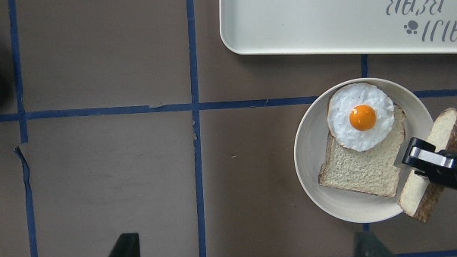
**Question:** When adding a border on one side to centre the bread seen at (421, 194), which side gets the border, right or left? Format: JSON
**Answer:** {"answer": "right"}

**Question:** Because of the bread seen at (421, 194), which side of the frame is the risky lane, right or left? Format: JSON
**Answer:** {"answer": "right"}

